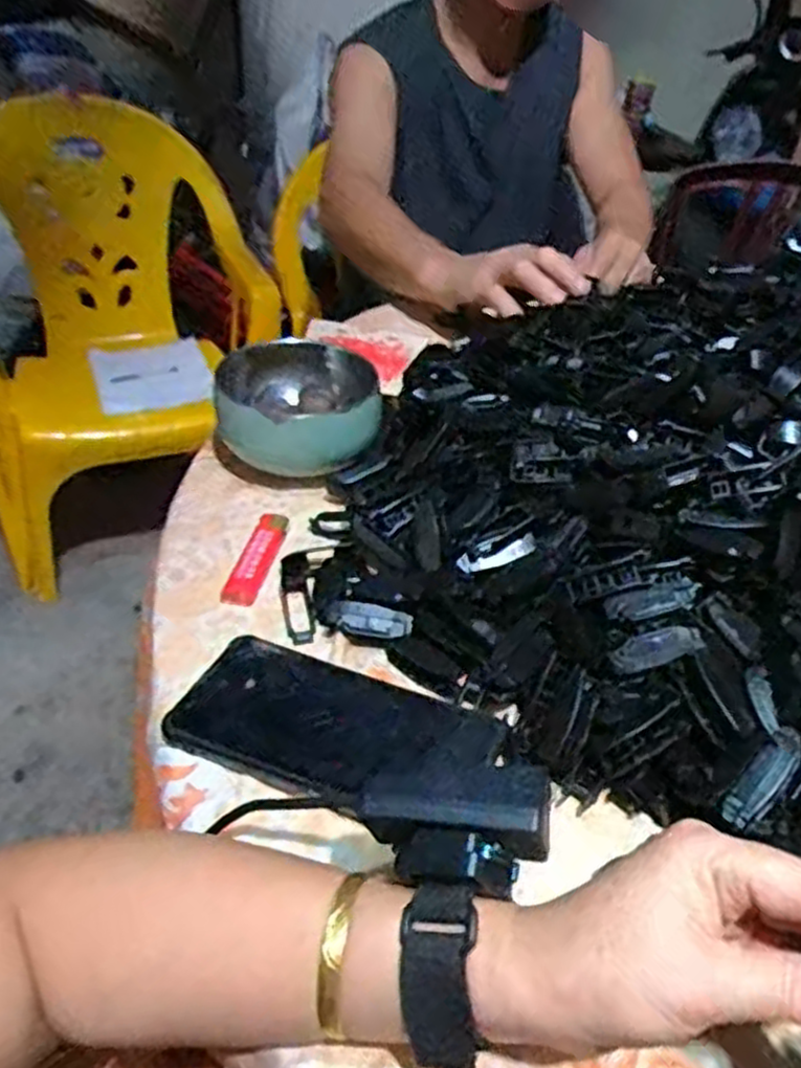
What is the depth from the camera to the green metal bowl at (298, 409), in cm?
58.0
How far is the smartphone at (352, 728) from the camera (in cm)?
40.2
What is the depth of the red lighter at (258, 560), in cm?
50.5
